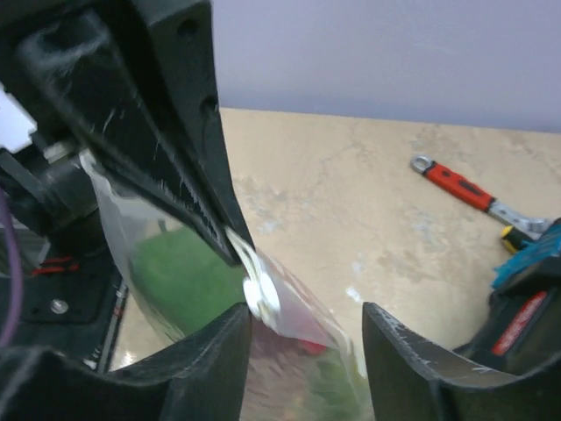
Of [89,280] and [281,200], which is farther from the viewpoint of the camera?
[281,200]

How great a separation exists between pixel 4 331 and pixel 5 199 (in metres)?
0.126

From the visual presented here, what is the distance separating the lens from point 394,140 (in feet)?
2.003

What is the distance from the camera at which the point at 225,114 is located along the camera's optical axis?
617 millimetres

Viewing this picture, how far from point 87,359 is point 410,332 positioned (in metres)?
0.372

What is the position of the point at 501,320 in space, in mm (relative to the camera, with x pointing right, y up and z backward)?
(185, -92, -301)

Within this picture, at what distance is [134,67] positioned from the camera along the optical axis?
4.97 inches

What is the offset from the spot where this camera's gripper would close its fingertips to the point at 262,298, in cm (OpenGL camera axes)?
(-1.7, 0.2, -1.1)

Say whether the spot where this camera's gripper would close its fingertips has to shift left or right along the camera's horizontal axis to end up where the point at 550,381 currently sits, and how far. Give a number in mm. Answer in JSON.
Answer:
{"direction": "right", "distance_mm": 16}

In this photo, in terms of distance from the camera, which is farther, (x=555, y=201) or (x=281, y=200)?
(x=555, y=201)

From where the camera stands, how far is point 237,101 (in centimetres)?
64.6

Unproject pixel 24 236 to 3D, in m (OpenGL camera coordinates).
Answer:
(-0.275, -0.028, -0.430)

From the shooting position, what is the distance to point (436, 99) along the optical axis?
24.93 inches

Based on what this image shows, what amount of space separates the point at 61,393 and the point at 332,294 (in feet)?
1.360

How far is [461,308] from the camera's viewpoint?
0.435 metres

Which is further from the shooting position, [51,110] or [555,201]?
[555,201]

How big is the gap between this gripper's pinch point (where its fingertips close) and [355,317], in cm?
29.7

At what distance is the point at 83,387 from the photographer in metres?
0.042

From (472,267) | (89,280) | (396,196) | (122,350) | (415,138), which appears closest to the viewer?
(122,350)

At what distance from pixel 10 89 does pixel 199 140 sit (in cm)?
5.8

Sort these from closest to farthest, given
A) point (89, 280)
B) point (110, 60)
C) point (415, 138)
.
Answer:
point (110, 60), point (89, 280), point (415, 138)

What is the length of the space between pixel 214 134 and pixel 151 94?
0.094 ft

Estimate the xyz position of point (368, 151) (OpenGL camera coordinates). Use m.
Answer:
(0.139, 0.093, -0.590)

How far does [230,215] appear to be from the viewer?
0.562 ft

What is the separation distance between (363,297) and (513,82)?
0.460m

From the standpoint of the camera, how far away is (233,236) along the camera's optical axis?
0.575 ft

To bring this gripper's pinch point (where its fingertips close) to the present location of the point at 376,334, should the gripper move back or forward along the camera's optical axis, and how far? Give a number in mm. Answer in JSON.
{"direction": "back", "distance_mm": 40}
